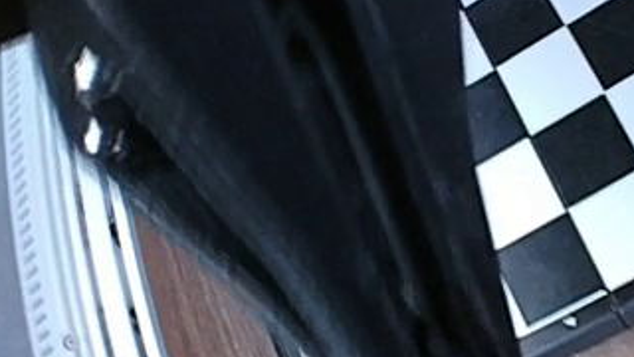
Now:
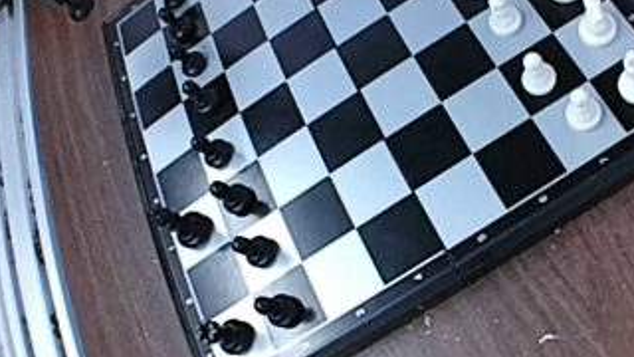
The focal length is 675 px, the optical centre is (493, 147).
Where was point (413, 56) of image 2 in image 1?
[565, 26]
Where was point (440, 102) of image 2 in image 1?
[603, 91]
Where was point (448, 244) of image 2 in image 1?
[611, 285]
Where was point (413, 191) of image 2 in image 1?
[566, 210]
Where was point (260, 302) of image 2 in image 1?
hidden
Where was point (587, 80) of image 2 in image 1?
out of view
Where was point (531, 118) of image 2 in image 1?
out of view
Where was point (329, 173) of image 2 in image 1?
hidden
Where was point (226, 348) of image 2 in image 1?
out of view
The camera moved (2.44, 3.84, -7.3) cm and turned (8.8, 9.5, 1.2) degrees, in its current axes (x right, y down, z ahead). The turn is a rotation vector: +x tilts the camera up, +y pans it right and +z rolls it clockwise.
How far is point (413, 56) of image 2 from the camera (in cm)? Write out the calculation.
Same point in image 1: (565, 26)
Lens distortion: small
Corrected for the turn = (565, 26) rotated by (-8.8, -9.5, -1.2) degrees = (451, 131)
Disparity in y = 131 - 56 = 75 px
Pixels from centre = 131 - 147 = -16 px
Depth = (focal length × move down - pixels from centre × move ahead) / disparity = (675 × 3.84 - (-16) × (-7.3)) / 75 = (2592 - 116.8) / 75 = 2475.2 / 75 = 33.0 cm
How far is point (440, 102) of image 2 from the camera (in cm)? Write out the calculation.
Same point in image 1: (603, 91)
Lens distortion: small
Corrected for the turn = (603, 91) rotated by (-8.8, -9.5, -1.2) degrees = (490, 194)
Disparity in y = 194 - 102 = 92 px
Pixels from centre = 194 - 147 = 47 px
Depth = (focal length × move down - pixels from centre × move ahead) / disparity = (675 × 3.84 - 47 × (-7.3)) / 92 = (2592 - (-343.1)) / 92 = 2935.1 / 92 = 31.9 cm
